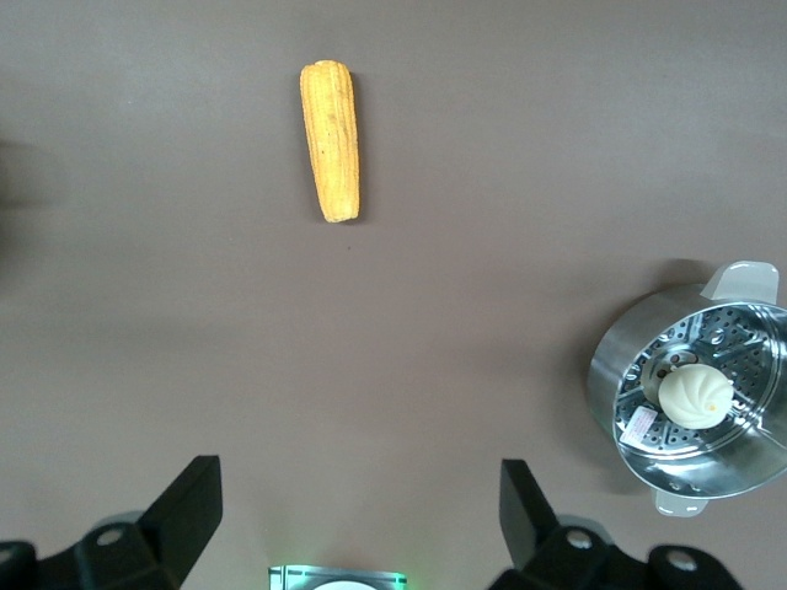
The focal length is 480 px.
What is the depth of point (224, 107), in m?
0.499
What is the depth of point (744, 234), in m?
0.537
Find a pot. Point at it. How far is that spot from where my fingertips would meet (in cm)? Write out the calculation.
Where the fingertips would meet: at (365, 470), depth: about 16.4 cm
Pot: at (726, 325), depth: about 55.8 cm
Forward = object depth - fingertip depth = 55.8 - 16.4 = 39.4 cm
Right of the fingertips: about 40.1 cm
Down from the fingertips: about -2.6 cm
Straight-line distance = sqrt(forward^2 + right^2 + down^2) = sqrt(39.4^2 + 40.1^2 + (-2.6)^2) = 56.3 cm
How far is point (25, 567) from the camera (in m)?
0.098
